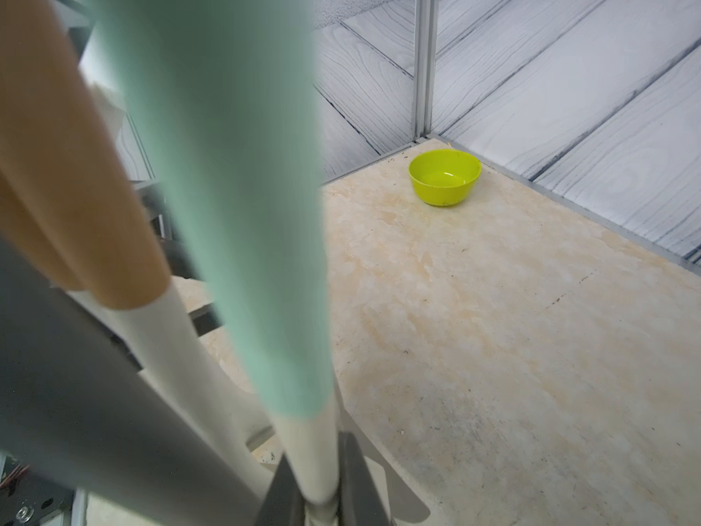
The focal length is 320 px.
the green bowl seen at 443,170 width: 10.5 cm.
